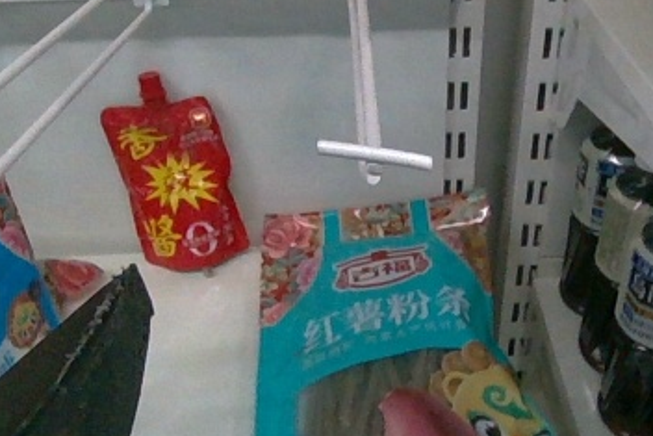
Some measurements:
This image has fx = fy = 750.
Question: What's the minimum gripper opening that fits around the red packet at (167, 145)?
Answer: 0.087 meters

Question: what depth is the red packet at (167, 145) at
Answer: 0.606 meters

